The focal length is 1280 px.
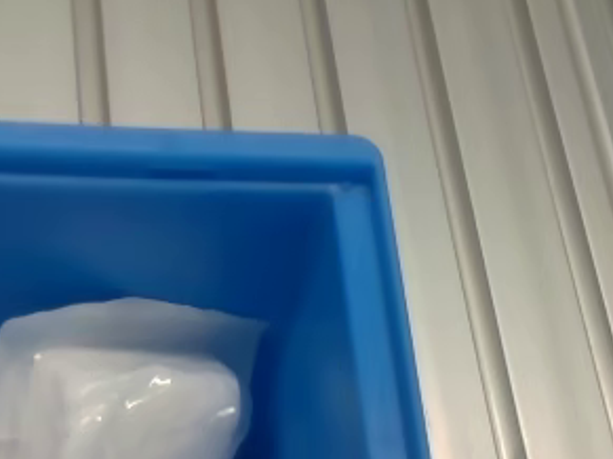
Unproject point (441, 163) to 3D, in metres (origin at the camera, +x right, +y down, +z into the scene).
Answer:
(0.046, -0.023, 0.439)

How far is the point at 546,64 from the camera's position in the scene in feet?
1.557

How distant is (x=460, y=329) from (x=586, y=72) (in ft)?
0.416

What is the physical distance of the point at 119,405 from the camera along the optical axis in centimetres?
29.1

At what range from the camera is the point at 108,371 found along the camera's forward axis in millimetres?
294

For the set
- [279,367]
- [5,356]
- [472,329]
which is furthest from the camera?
[472,329]

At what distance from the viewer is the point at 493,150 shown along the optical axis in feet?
1.468

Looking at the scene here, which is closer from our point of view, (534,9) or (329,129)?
(329,129)

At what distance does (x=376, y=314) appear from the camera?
0.864ft

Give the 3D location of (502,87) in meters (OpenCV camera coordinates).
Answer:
(0.070, -0.051, 0.464)

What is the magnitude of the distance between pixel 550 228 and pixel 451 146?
44 millimetres

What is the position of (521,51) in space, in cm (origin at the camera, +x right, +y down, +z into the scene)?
(7.9, -6.5, 47.5)

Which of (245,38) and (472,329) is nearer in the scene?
(472,329)

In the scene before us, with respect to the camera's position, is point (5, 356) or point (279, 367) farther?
point (279, 367)

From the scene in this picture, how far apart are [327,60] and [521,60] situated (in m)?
0.074

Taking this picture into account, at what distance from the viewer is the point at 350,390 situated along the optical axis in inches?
10.17

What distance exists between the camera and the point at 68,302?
0.301m

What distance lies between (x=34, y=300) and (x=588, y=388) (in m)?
0.189

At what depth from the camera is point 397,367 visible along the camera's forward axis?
25.7 centimetres

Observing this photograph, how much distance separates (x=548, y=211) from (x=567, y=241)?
1.3 cm

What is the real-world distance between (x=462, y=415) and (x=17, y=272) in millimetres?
159

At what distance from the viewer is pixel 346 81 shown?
0.448 metres

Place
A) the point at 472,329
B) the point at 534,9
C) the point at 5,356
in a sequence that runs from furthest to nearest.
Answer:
the point at 534,9 → the point at 472,329 → the point at 5,356
